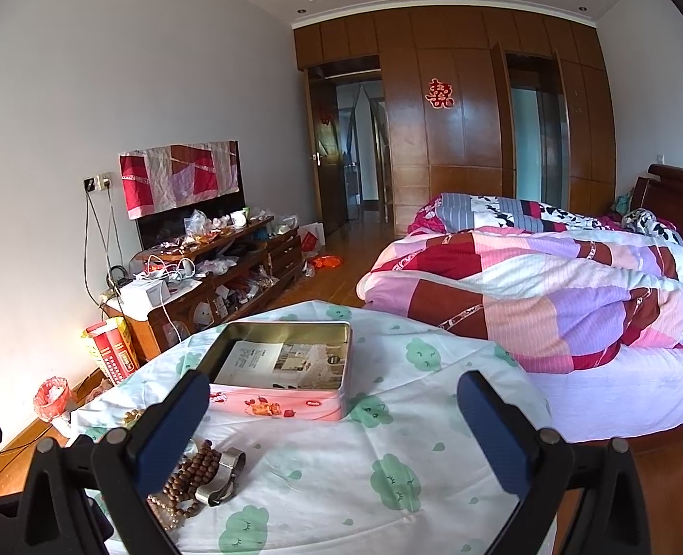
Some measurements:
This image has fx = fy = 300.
The depth of the point at (310, 300) is 1.98 metres.
Looking through the camera, the point at (228, 178) is about 1.85 metres away.
The camera sees the point at (338, 212) at a depth of 3.84 metres.
In this image, the depth of the point at (441, 76) is roughly 2.38 metres.
